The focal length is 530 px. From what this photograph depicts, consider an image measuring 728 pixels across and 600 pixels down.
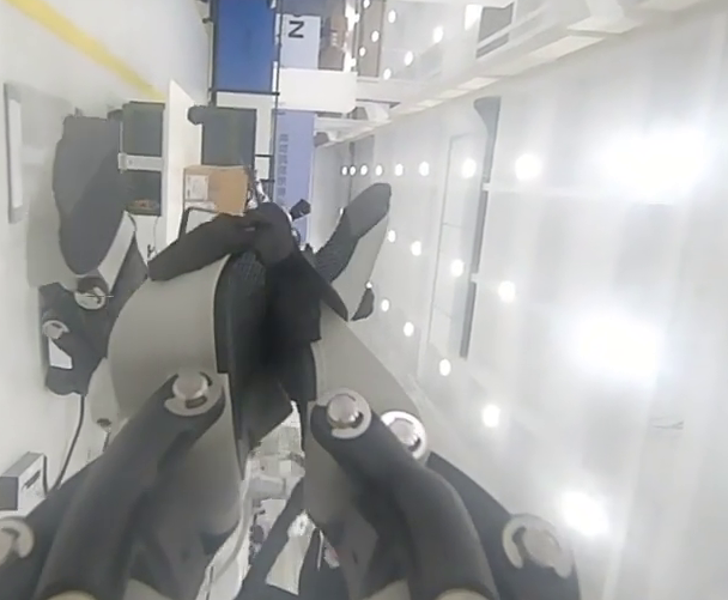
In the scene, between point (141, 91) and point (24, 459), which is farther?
point (141, 91)

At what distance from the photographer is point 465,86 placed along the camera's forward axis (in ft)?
21.783

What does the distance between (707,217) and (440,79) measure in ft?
11.453

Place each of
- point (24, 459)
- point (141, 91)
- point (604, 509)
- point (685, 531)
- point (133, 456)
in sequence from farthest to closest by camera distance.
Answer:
point (604, 509) > point (685, 531) > point (141, 91) > point (24, 459) > point (133, 456)

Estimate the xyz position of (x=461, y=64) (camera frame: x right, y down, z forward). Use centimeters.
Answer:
(112.9, -293.3, 670.3)

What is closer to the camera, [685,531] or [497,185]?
[685,531]

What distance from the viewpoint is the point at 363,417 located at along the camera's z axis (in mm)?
94

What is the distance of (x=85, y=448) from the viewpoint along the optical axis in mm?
2723

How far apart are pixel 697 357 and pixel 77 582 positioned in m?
5.007

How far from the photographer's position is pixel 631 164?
4.976 m

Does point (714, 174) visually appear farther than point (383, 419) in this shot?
Yes

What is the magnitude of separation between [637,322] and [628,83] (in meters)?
2.126

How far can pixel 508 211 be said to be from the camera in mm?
6086

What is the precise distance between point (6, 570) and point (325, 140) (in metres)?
7.111

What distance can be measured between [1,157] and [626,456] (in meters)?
4.899

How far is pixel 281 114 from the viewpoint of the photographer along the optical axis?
6363mm

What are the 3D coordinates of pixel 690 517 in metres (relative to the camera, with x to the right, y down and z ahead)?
(2.281, 1.549, 4.379)

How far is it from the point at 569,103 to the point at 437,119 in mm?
1977

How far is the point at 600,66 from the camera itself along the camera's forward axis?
5.320 m

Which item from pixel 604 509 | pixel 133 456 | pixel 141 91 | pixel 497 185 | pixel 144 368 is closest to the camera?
pixel 133 456

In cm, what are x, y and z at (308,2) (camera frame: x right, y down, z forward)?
(-68.5, -344.7, 596.0)

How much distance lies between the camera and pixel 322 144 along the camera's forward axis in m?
6.840

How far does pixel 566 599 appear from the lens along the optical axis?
74mm
